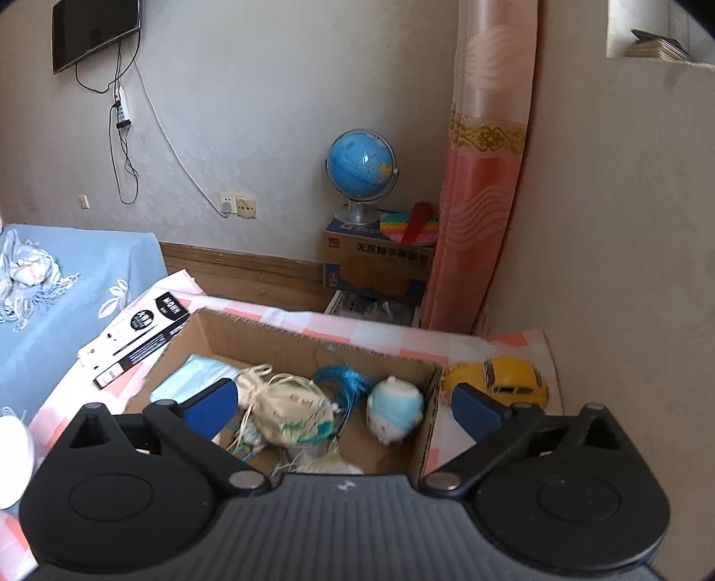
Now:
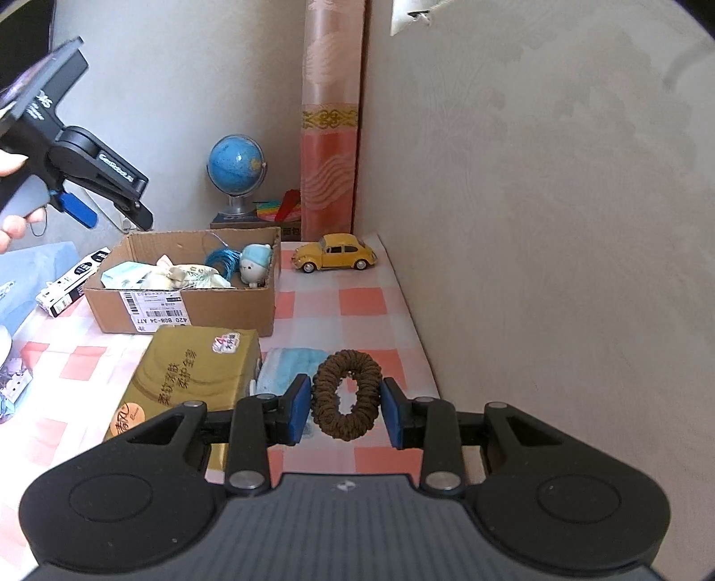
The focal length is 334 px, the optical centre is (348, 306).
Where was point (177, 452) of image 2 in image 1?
on the gripper
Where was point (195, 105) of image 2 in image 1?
[314, 86]
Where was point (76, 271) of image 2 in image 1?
[133, 324]
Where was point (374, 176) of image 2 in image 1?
[550, 244]
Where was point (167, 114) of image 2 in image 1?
[281, 92]
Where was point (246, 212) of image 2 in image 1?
[367, 223]
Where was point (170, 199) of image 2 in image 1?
[280, 185]
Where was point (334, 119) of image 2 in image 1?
[496, 140]
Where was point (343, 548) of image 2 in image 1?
on the gripper
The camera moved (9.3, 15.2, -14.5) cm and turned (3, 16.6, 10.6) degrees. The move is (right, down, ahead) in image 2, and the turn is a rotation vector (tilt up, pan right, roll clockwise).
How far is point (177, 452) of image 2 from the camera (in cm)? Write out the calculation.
Same point in image 1: it moves with the camera, so can't triangulate
Estimated depth ≈ 6.0 cm
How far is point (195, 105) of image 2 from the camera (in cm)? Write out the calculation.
Same point in image 1: (314, 86)
Lens distortion: too large to triangulate
Estimated depth ≈ 98.9 cm
